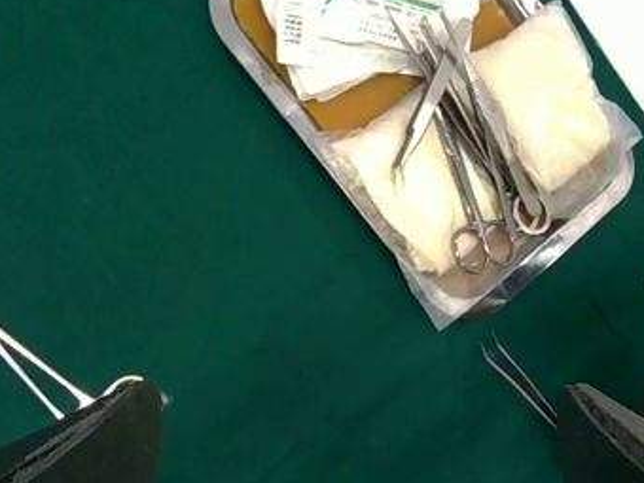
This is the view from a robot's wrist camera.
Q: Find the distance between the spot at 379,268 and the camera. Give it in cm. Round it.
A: Roughly 44 cm
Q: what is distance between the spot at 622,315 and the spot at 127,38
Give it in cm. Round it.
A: Roughly 35 cm
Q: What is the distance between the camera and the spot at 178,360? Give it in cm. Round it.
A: Roughly 41 cm
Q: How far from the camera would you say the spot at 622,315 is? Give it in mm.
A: Roughly 475 mm
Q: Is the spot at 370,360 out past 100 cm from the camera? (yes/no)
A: No
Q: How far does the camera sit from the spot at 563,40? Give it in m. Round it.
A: Roughly 0.47 m
